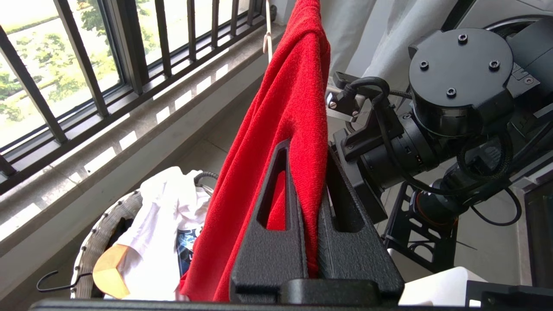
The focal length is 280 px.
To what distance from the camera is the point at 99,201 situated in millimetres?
861

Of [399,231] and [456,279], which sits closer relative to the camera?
[456,279]

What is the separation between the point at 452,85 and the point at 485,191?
45.6 centimetres

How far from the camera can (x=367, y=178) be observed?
0.277m

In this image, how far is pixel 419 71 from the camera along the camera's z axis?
0.192 metres

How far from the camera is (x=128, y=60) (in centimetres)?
83.3

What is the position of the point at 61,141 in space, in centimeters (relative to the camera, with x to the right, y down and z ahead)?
(-57.2, -4.6, 73.8)

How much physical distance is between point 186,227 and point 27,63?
510mm

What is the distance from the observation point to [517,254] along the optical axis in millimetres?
1256

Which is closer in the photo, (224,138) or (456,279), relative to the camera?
(456,279)

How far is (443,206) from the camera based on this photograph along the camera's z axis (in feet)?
1.968

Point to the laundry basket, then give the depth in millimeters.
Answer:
(93, 241), 620 millimeters

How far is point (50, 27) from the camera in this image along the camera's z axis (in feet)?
2.049

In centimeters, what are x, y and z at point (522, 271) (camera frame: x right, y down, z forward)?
(106.0, 48.8, 120.4)

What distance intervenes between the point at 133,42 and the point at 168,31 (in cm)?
17.4

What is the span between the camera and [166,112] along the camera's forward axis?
0.969m

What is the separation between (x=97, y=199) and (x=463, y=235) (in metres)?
1.476

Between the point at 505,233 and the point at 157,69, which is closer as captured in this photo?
the point at 157,69
